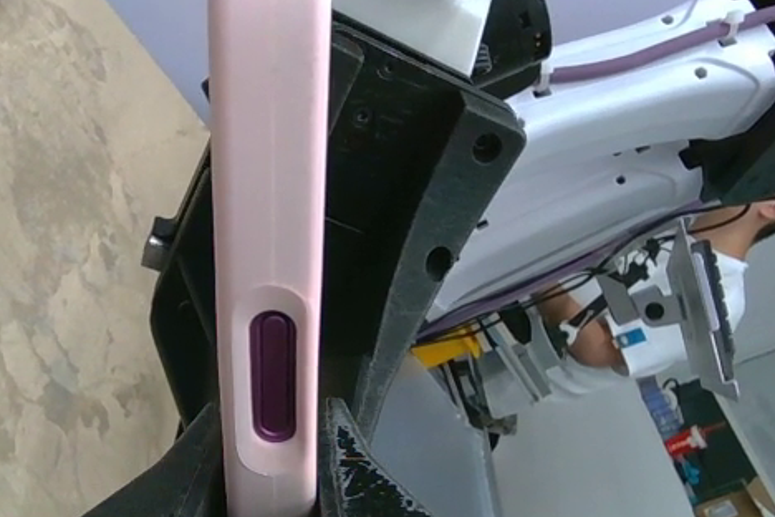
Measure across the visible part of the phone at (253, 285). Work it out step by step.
True span ≈ 1.2 cm
Opposite edges: (215, 284), (320, 287)
Apparent span = √((320 − 215)² + (287 − 284)²) = 105 px
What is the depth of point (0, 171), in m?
0.42
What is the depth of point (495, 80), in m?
0.27
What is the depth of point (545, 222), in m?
0.45
